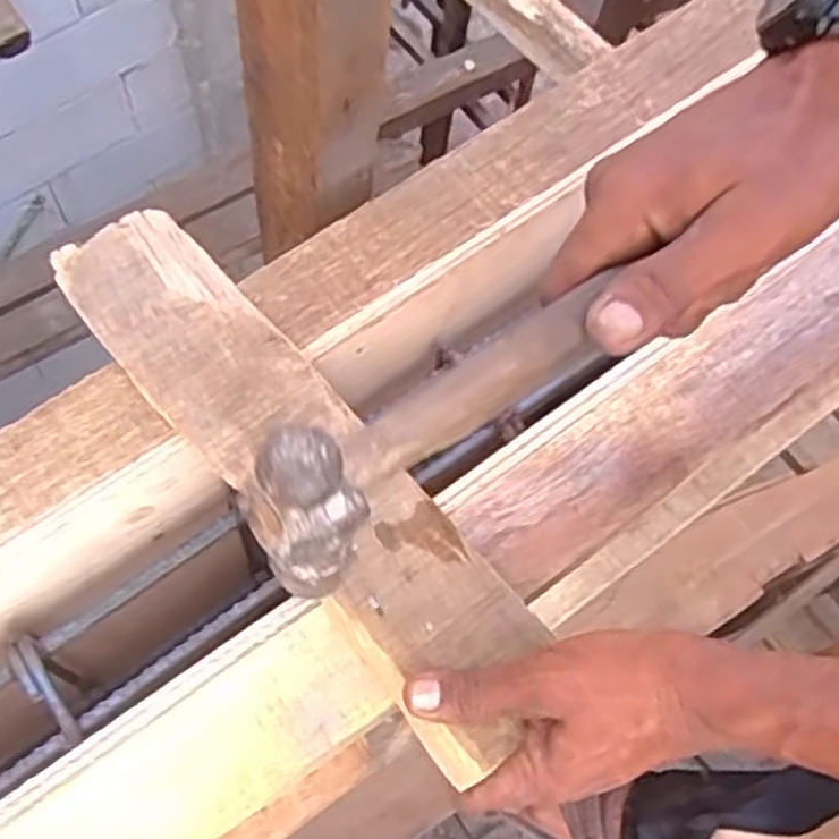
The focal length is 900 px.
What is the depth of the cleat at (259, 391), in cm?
44.9
